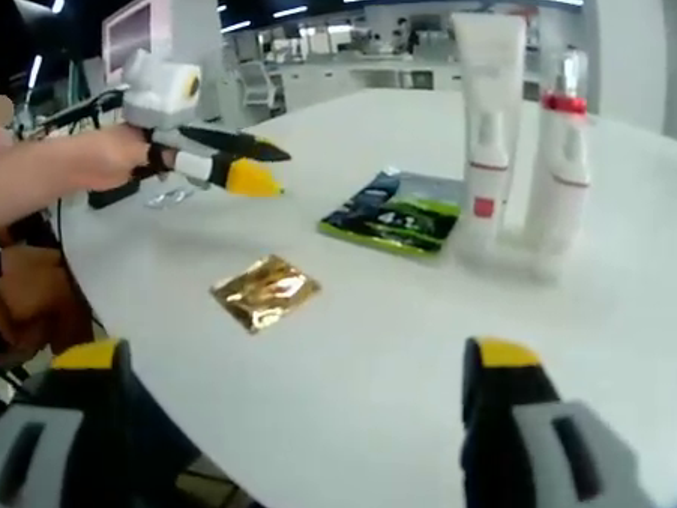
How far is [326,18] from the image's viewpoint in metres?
3.993

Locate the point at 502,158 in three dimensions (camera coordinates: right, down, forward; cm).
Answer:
(10.8, -5.7, 17.9)

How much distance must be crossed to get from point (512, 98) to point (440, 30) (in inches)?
198.71

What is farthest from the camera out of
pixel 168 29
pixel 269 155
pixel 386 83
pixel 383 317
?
pixel 386 83

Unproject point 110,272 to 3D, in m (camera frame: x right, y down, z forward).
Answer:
(-0.224, 0.027, 0.255)

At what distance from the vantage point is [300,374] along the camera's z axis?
175mm

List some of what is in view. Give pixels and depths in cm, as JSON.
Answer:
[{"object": "tube", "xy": [487, 128], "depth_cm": 17.5}, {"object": "monitor", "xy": [161, 24], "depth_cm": 51.6}, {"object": "gold sachet", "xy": [264, 290], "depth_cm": 23.6}, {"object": "dark green sachet", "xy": [398, 212], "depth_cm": 30.7}, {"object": "red-capped bottle", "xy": [562, 164], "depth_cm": 18.9}]

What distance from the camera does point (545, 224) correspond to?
0.721 ft

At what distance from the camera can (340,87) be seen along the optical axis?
255.5cm

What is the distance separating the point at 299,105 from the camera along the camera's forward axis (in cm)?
282.8

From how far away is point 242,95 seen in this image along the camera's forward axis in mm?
3202

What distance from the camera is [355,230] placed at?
28.8 cm

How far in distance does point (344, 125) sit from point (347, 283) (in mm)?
481

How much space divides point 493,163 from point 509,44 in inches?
3.83

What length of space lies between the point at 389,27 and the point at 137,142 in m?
5.099

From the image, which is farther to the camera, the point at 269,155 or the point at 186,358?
the point at 269,155

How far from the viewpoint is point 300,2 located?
3846 millimetres

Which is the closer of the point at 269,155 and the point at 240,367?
the point at 240,367
